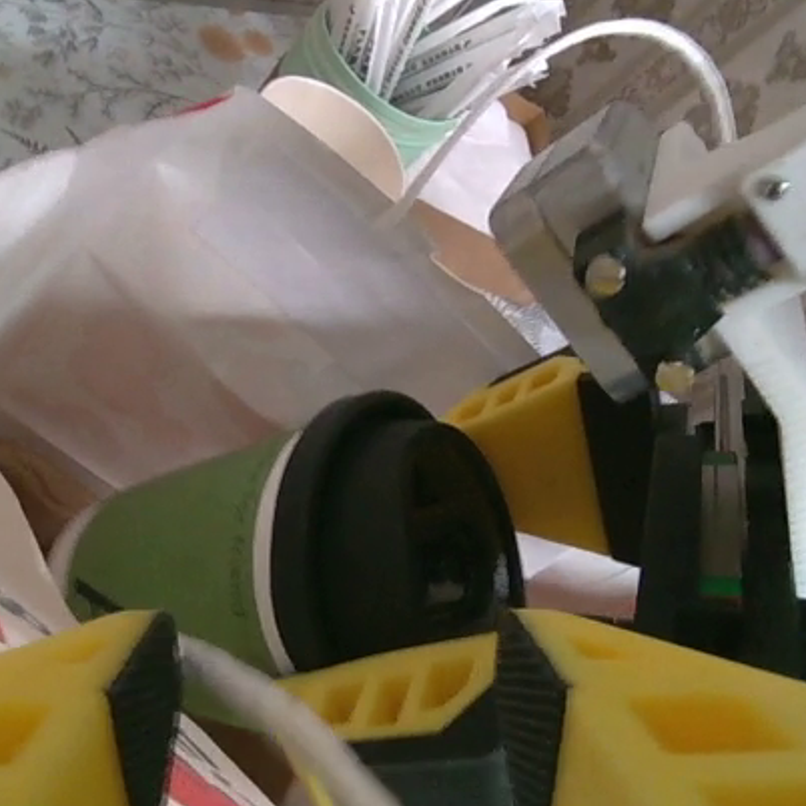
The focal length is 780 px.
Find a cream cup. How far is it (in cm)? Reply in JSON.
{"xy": [337, 127], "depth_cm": 41.3}
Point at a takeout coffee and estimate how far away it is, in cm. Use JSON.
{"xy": [317, 550], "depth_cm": 16.5}
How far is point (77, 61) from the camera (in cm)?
53.6
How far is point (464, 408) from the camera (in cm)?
22.8
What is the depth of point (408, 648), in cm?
15.2
